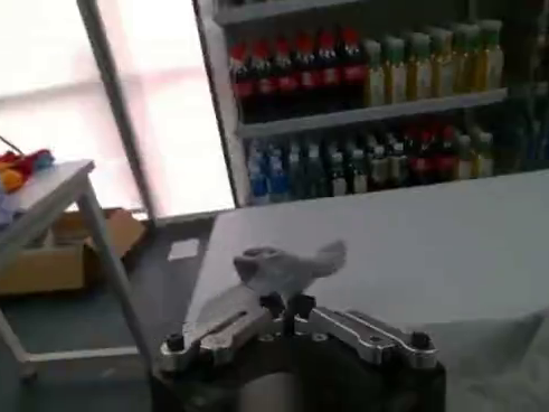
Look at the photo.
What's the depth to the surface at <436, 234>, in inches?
16.9 inches
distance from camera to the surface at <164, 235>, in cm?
209.4 centimetres
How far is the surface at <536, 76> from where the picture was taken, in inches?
42.9 inches
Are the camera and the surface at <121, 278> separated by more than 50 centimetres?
yes
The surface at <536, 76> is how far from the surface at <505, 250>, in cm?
97.1 centimetres
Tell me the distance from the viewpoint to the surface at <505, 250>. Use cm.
38.5 centimetres
